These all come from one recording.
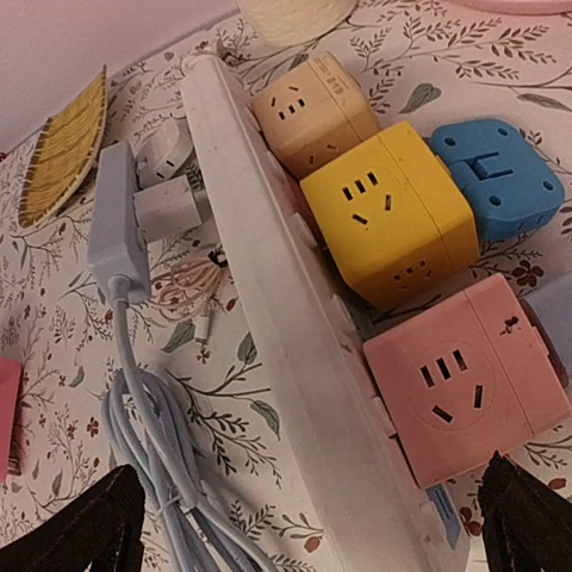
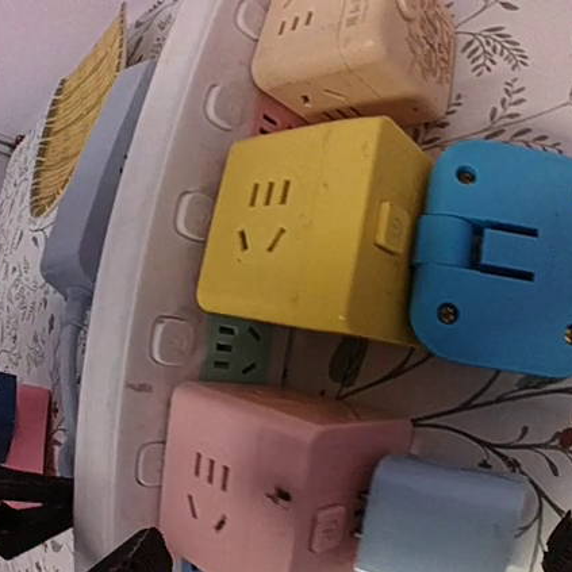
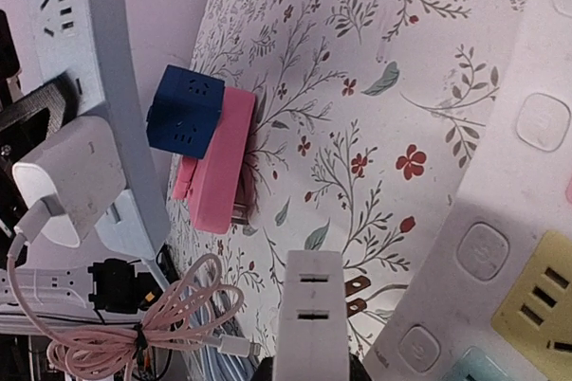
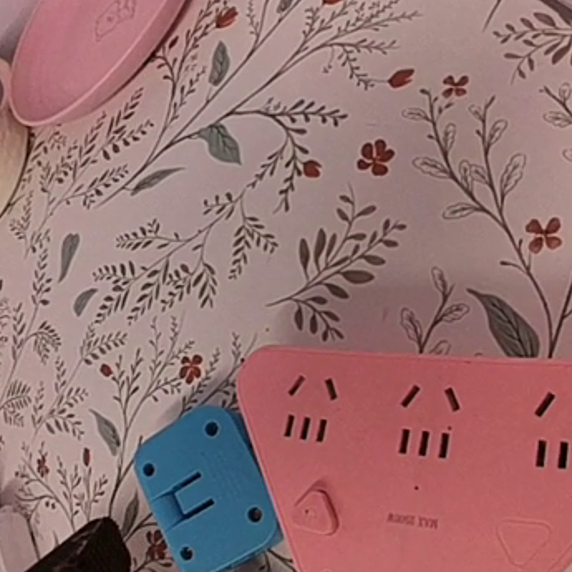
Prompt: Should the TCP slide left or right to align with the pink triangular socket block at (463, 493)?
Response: right

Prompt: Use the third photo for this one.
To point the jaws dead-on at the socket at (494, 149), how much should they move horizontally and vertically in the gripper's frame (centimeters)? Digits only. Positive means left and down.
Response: [-5.5, -6.6]

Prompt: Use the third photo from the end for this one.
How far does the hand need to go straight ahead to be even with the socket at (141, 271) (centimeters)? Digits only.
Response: 6.2

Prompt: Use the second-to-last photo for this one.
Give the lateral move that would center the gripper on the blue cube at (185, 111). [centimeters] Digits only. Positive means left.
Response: +10.1

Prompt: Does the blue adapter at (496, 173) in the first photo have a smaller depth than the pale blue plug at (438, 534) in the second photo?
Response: no

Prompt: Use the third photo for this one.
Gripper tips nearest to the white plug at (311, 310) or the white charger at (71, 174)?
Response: white plug

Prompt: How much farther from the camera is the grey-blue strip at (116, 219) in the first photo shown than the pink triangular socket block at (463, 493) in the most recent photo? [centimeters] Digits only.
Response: 7.6

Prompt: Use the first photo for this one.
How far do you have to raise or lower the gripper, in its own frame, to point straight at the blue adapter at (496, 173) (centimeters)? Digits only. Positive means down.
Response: -6.0

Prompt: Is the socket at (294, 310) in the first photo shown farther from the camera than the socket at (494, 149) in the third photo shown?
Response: yes

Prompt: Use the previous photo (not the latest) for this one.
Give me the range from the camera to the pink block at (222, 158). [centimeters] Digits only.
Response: 26.9

